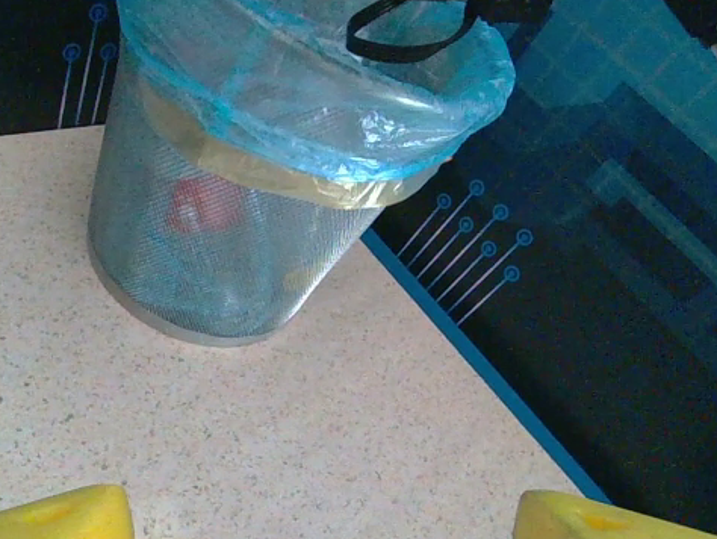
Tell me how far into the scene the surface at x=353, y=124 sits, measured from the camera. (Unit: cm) 34.7 centimeters or so.
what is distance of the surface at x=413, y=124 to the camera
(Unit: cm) It's about 35.3 centimeters away.
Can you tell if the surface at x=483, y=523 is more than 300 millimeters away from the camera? yes
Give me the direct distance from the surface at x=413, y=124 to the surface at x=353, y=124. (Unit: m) 0.036 meters
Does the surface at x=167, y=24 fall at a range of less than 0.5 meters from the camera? yes
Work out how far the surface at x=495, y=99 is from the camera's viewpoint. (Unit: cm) The depth is 38.0 centimeters.
